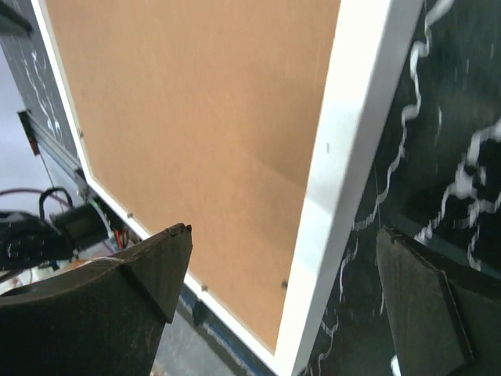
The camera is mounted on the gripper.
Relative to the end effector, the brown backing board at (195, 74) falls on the left.
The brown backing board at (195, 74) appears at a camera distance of 0.191 m.
